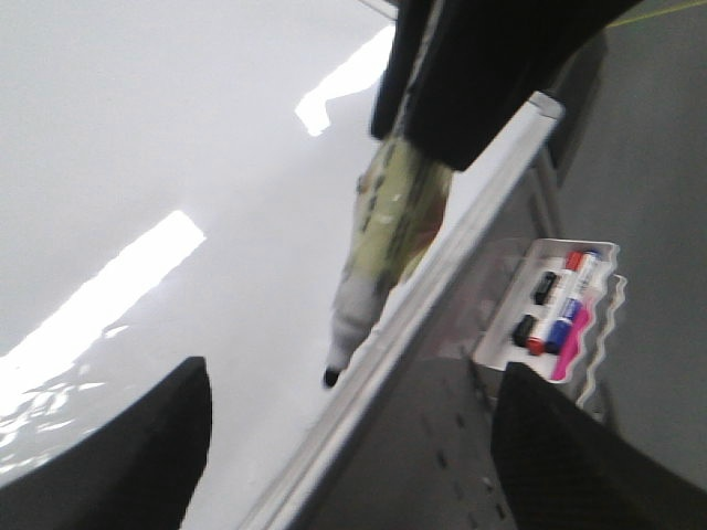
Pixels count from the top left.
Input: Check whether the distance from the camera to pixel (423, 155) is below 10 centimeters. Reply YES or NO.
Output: NO
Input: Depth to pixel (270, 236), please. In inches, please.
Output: 14.0 inches
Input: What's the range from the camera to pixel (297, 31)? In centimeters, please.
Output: 49.7 centimeters
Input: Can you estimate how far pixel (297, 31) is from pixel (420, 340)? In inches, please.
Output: 12.1 inches
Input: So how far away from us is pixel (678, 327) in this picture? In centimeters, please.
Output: 145.8 centimeters
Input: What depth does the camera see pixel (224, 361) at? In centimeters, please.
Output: 29.8 centimeters
